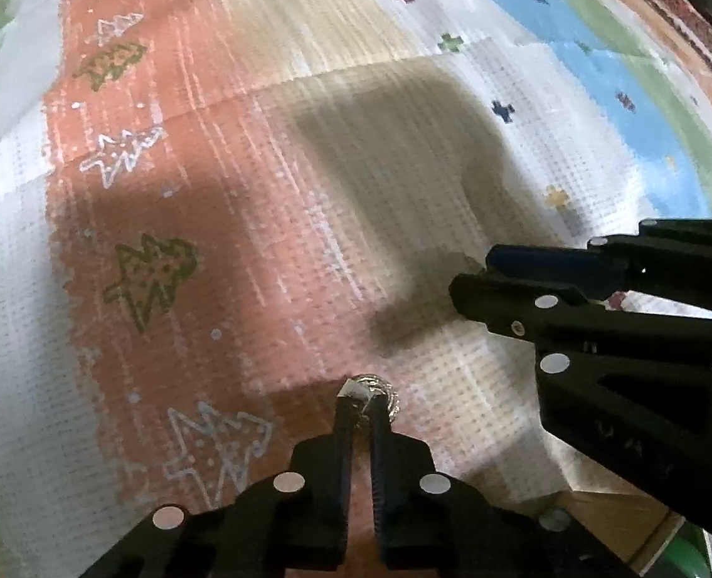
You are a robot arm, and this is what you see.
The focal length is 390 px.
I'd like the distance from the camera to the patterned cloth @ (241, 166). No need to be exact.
151 mm

